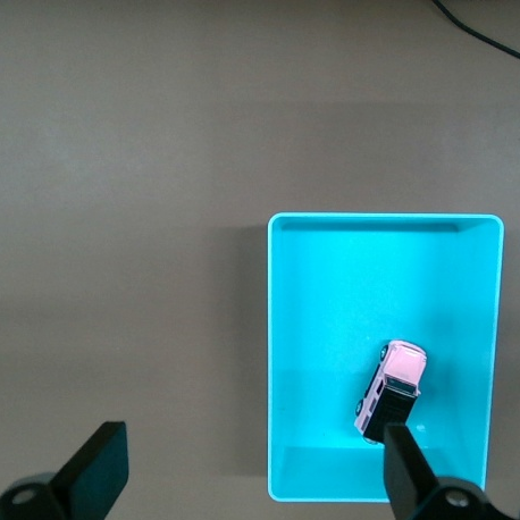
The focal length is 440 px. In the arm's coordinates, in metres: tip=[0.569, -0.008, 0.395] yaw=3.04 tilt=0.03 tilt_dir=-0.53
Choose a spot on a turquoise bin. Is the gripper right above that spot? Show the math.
Turquoise bin: at (360, 281)
Going straight down, the gripper lands at: (286, 289)
Error right in the image ≈ 0.093 m
Error up in the image ≈ 0.011 m
Image right, in the arm's axes = (cos(yaw), sin(yaw)) = (cos(3.04), sin(3.04)) = (-0.995, 0.101)
Image up, in the arm's axes = (-sin(yaw), cos(yaw)) = (-0.101, -0.995)
Move = error right × image right + error up × image up = 0.093 × (-0.995, 0.101) + 0.011 × (-0.101, -0.995) = (-0.094, -0.002) m
Target = tip + move = (0.569, -0.008) + (-0.094, -0.002) = (0.475, -0.010) m
Length of the move = √((-0.094)² + (-0.002)²) = 0.094 m
Lined up (within 0.02 m)? 0.094 ≥ 0.02, so no
